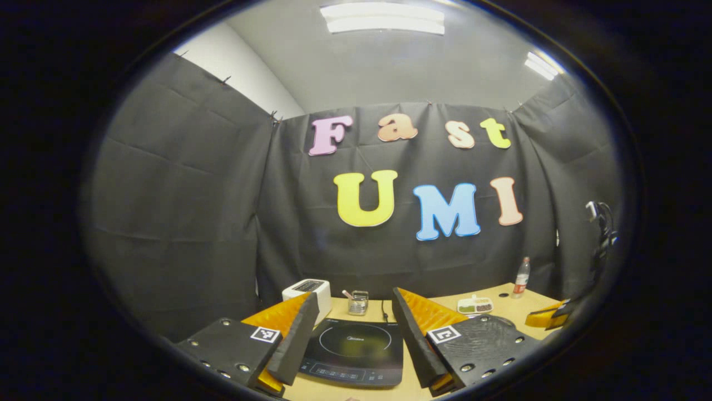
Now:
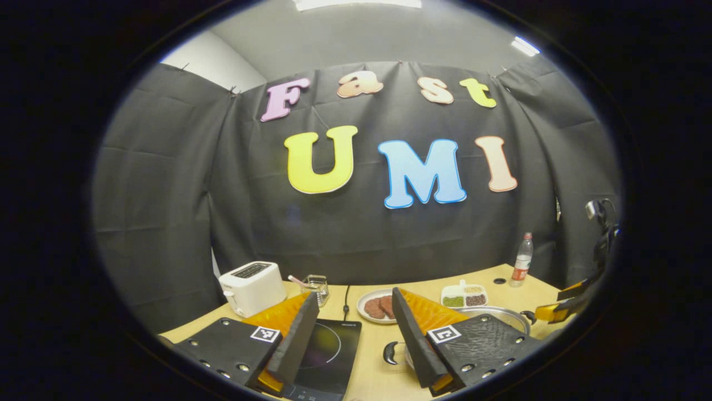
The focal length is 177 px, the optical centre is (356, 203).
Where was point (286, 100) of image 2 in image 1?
[331, 137]
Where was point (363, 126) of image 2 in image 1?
[401, 169]
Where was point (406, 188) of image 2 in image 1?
[434, 224]
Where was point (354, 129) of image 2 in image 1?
[394, 174]
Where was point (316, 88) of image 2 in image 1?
[358, 127]
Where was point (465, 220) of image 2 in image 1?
[478, 249]
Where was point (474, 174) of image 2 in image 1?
[488, 211]
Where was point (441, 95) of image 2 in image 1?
[465, 140]
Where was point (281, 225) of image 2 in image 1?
[328, 250]
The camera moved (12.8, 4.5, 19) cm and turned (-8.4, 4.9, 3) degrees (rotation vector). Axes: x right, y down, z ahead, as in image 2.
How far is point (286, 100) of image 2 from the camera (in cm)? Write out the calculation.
Match in image 1: (331, 137)
Lens distortion: too large to triangulate
Depth: about 86.9 cm
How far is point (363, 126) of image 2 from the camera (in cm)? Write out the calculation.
Match in image 1: (401, 169)
Lens distortion: too large to triangulate
Depth: about 77.9 cm
